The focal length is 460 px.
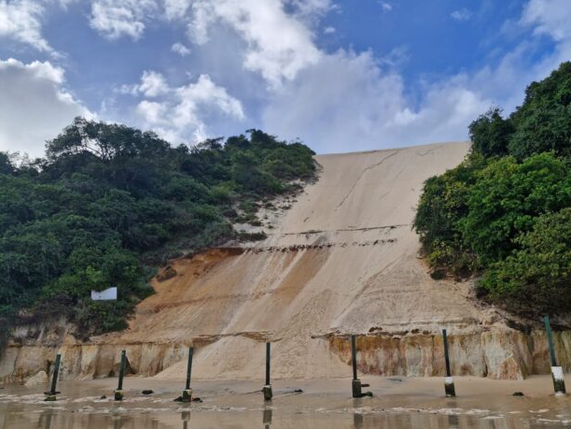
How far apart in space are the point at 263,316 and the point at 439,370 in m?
10.9

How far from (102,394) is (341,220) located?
25.3 meters

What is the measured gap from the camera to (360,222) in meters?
38.9

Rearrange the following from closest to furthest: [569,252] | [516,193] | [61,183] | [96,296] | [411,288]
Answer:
[569,252]
[516,193]
[411,288]
[96,296]
[61,183]

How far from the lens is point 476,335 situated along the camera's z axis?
17.9 meters

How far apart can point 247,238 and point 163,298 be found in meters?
9.19

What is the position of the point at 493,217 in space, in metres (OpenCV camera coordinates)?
(9.23, 0.12, 20.27)

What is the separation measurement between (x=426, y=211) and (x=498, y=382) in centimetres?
1271

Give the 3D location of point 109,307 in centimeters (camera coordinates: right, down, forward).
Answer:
(-1064, 560, 2850)

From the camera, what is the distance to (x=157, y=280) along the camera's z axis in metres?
33.2

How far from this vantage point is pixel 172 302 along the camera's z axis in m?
30.2

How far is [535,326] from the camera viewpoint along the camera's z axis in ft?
60.4

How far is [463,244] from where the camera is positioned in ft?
79.5

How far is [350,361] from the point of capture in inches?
816

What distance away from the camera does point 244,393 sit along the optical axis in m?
17.6

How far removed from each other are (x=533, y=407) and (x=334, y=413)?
5022 mm

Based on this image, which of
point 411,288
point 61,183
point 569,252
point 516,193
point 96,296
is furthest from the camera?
point 61,183

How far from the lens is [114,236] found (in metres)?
33.2

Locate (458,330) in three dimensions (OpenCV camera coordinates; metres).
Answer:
(7.30, 4.88, 19.21)

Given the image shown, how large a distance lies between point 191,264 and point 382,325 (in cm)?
1767

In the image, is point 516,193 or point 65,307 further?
point 65,307

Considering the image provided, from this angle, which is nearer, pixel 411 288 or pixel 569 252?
pixel 569 252
